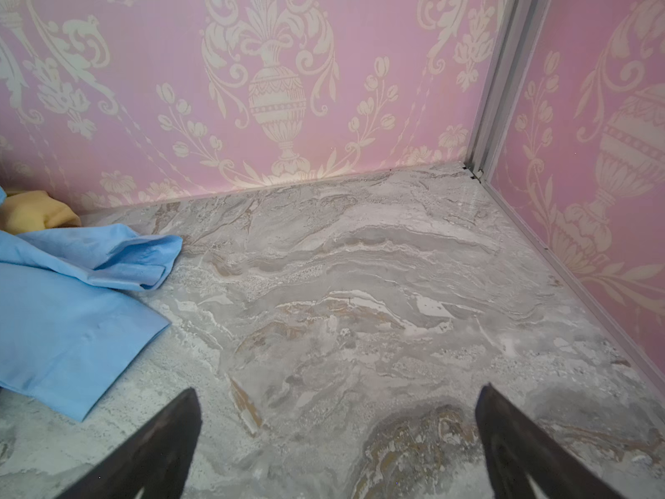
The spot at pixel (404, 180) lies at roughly 43 cm from the camera.
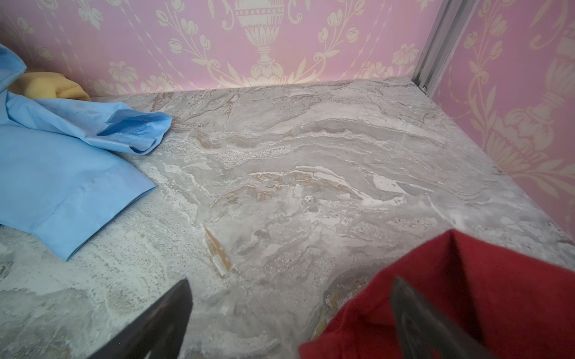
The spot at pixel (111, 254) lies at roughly 19 cm from the camera.
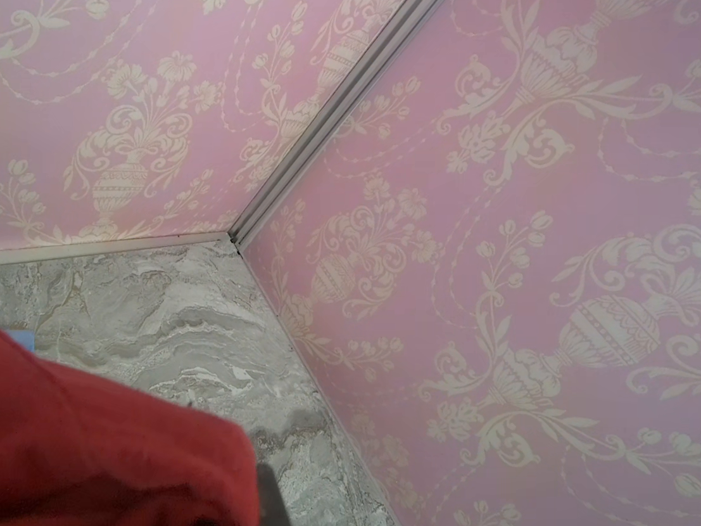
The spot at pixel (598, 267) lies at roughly 61 cm from the camera.
